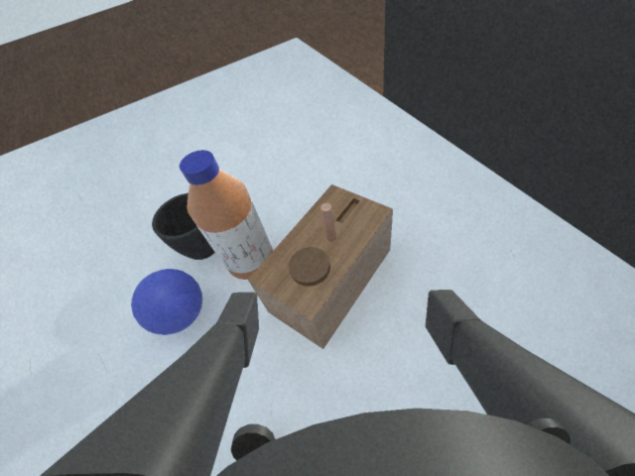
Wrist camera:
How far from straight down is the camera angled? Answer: 37 degrees
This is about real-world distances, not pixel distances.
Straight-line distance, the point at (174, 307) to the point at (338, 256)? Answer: 16.3 cm
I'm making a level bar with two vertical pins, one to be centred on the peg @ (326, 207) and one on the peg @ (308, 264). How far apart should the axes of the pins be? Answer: 3.7 cm
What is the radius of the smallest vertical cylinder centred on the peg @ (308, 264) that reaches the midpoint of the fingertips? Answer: 11.2 cm
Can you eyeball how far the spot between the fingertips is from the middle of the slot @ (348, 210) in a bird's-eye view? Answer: 17.0 cm
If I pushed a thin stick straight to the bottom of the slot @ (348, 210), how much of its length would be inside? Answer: 0.7 cm
